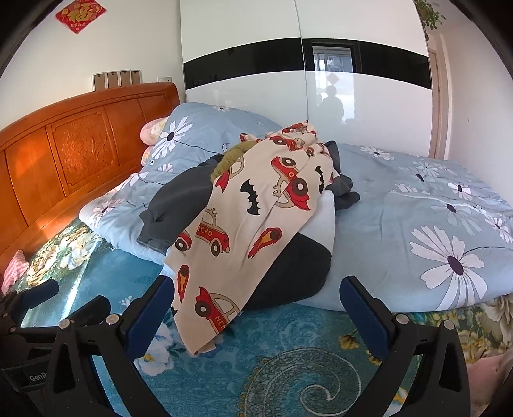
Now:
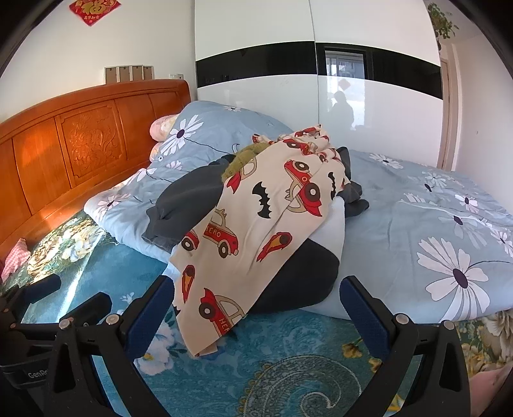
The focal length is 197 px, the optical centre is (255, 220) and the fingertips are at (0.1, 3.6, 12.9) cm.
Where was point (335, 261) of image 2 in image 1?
[327, 254]
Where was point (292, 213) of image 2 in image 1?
[281, 208]
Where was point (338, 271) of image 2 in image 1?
[331, 264]
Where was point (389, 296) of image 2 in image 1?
[384, 286]
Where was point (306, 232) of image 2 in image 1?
[295, 226]
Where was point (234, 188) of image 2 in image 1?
[223, 187]
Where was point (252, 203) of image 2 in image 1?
[241, 201]
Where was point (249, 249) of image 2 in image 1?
[240, 246]
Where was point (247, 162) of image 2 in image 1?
[235, 161]
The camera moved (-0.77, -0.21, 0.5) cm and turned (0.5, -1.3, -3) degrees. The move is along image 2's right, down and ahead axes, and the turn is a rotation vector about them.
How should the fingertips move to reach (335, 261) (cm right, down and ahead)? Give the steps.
Match in image 1: (327, 254)
Lens distortion: small
Without the rotation = (327, 254) rotated by (-0.5, 1.3, 3) degrees = (330, 260)
Shift in x = 330 − 335 = -5 px, too small to triangulate
Estimated depth ≈ 26.4 cm
Right of the camera ≈ 11.5 cm
Down from the camera ≈ 6.0 cm
From the fingertips = (right, down, depth) − fingertips = (11.5, 6.0, 26.4) − (0.1, 3.6, 12.9) = (11.4, 2.4, 13.5) cm
Is that point where the fingertips would close? no
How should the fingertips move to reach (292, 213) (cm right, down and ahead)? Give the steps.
Match in image 1: (281, 208)
Lens distortion: small
Without the rotation = (281, 208) rotated by (-0.5, 1.3, 3) degrees = (286, 211)
Shift in x = 286 − 292 = -6 px, too small to triangulate
Estimated depth ≈ 25.4 cm
Right of the camera = (x − centre x) × depth / focal length = (292 − 255) × 25.4 / 197 = 4.8 cm
Down from the camera = (y − centre y) × depth / focal length = (213 − 220) × 25.4 / 197 = -0.9 cm
From the fingertips = (right, down, depth) − fingertips = (4.8, -0.9, 25.4) − (0.1, 3.6, 12.9) = (4.7, -4.5, 12.5) cm
Is that point where the fingertips would close? no
